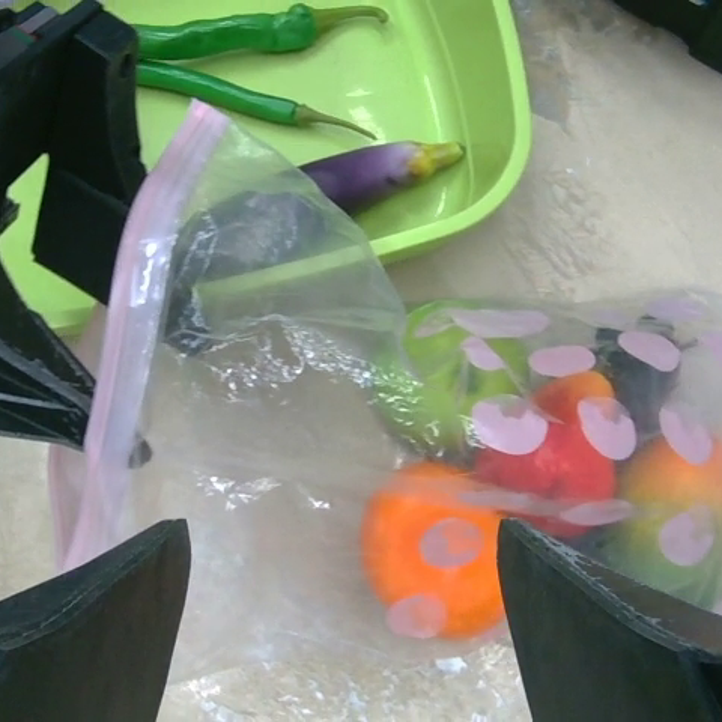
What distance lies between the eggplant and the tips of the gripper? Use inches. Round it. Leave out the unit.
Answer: 10
